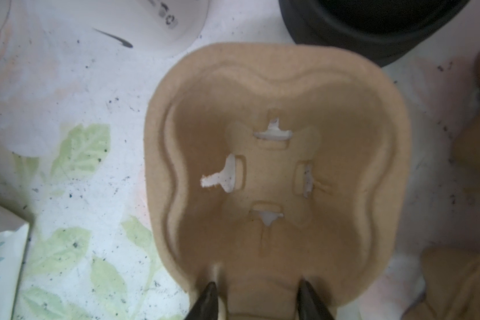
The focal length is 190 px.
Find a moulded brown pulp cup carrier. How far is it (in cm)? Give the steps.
Position in the image: (227, 79)
Endpoints: (147, 190), (403, 195)
Span in pixels = √((403 - 147)² + (195 - 190)²) = 256 px
Actual span ≈ 9.9 cm
Depth = focal length · actual span / span in pixels = 190 · 9.9 / 256 = 7.3 cm
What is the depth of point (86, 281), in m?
0.14
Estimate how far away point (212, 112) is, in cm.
8.5
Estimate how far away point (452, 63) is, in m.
0.11
